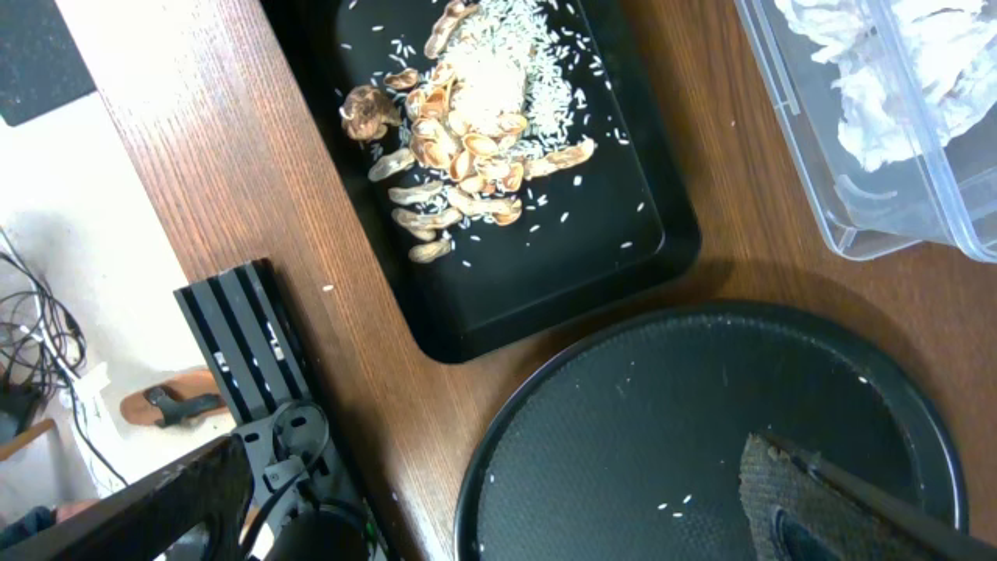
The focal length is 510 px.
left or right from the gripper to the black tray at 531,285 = right
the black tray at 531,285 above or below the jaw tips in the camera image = above
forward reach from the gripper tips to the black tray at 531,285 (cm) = 24.3
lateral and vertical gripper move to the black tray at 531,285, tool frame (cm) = right by 2.2; down by 8.5
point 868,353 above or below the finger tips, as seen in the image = above
